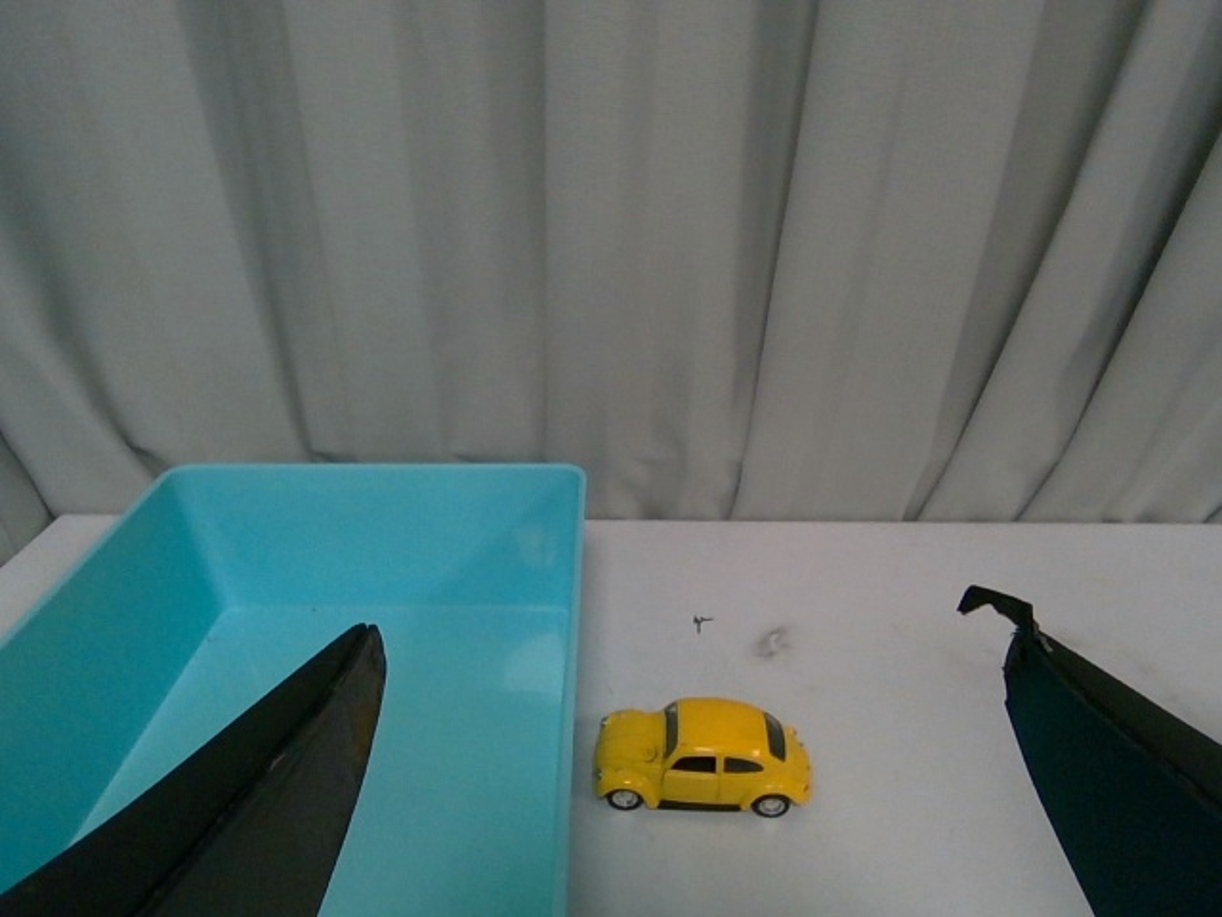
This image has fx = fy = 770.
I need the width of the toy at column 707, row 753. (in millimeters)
~50 mm
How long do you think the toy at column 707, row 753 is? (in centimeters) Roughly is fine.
~10 cm
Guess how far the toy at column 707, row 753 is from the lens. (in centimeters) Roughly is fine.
~35 cm
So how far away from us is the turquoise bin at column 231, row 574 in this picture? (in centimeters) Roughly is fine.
~47 cm
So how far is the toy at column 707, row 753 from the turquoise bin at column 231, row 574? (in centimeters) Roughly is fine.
~31 cm
